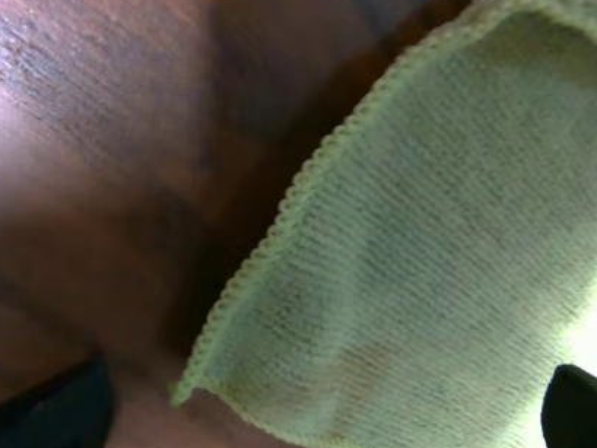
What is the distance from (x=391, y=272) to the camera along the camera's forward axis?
10.8cm

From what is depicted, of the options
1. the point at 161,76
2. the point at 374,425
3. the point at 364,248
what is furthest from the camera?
the point at 374,425

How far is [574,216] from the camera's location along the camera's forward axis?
12.2 cm

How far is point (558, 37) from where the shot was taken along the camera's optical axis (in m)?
0.096

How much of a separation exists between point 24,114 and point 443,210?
8.3cm

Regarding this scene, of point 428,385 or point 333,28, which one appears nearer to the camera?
point 333,28

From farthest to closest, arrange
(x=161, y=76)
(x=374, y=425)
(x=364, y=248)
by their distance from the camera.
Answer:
(x=374, y=425)
(x=364, y=248)
(x=161, y=76)

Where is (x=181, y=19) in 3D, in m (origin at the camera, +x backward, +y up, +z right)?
(-0.078, 0.034, -0.019)

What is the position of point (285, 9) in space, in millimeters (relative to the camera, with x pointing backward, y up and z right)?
(-82, 37, -2)

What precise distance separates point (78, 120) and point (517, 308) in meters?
0.116

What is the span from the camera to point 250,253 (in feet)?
0.326

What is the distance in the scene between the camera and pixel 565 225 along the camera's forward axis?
122 millimetres

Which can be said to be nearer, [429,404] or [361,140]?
[361,140]

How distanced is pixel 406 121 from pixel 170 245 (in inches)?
2.06

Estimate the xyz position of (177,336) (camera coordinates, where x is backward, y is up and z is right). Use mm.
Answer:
(-102, -24, -26)

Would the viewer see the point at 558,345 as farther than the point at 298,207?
Yes

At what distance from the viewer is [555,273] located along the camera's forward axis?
0.129m

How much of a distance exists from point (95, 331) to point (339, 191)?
55 mm

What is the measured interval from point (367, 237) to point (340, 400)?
0.146 feet

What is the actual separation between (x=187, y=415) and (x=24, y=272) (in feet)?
0.163

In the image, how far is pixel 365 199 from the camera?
0.096 m

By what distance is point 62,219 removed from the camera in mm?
85

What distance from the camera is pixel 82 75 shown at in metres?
0.077
